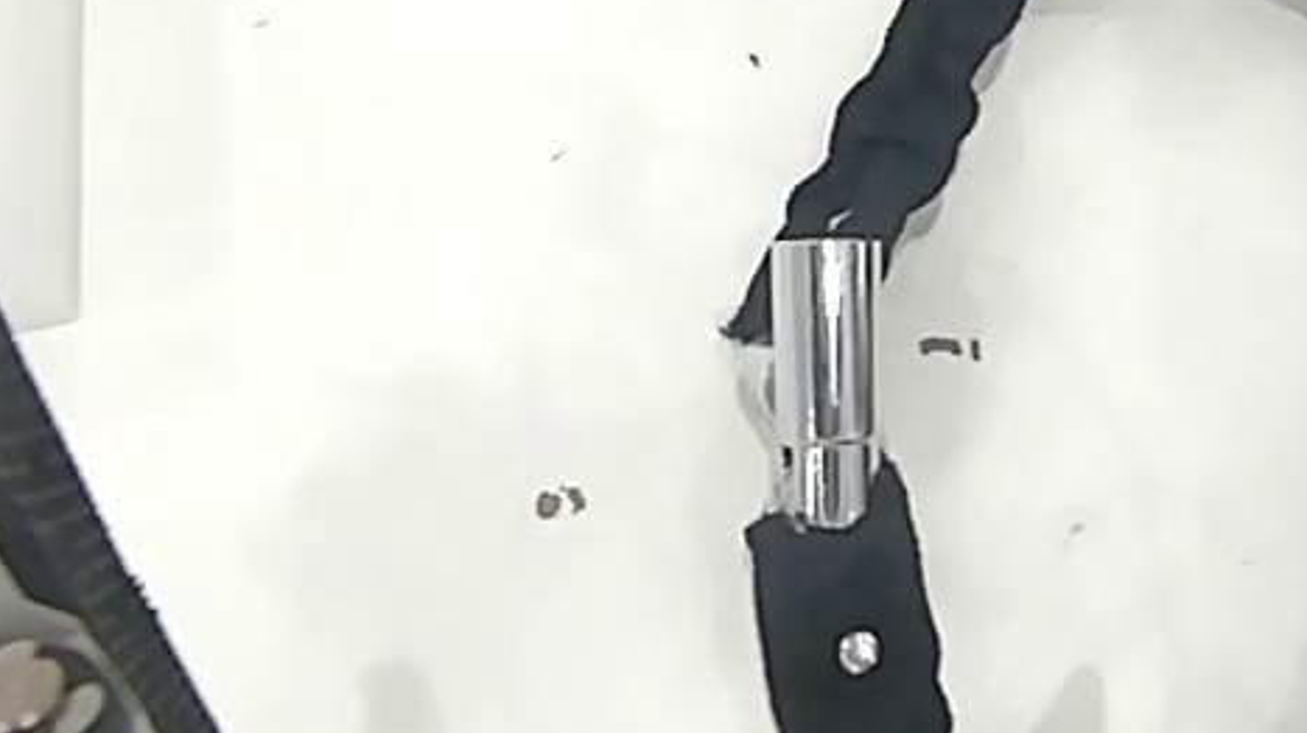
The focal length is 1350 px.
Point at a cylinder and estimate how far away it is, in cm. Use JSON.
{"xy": [821, 384], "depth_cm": 22.9}
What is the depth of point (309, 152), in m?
0.28
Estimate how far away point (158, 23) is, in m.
0.30
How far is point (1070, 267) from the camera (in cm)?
26.8
